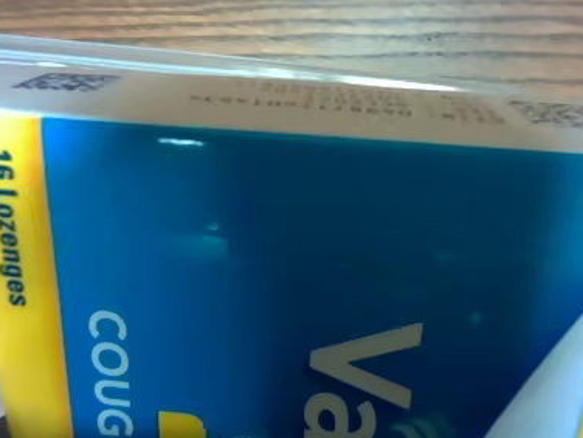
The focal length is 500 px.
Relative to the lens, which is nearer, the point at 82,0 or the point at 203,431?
the point at 203,431

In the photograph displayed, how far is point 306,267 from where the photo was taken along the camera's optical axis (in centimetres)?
5.2

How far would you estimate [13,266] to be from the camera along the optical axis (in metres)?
0.054

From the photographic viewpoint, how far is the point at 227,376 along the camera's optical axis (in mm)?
58

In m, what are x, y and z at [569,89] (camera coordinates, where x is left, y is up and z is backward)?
(-0.128, 0.060, -0.228)

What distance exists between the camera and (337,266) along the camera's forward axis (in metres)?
0.051

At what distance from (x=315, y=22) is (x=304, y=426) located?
20.7 centimetres

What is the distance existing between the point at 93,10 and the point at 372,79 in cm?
13.7

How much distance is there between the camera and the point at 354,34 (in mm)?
231

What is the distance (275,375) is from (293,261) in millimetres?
15

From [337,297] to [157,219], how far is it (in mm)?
20

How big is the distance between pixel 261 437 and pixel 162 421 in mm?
12

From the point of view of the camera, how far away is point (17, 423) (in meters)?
0.064

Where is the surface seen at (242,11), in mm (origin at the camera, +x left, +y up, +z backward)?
(23, 97, -233)

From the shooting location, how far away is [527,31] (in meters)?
0.225

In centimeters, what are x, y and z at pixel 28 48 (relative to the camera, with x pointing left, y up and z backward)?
(12.8, 8.3, -24.4)

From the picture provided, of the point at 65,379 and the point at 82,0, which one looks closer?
the point at 65,379

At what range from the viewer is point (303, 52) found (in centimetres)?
23.4

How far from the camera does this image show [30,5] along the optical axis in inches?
9.44

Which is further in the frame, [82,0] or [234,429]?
[82,0]
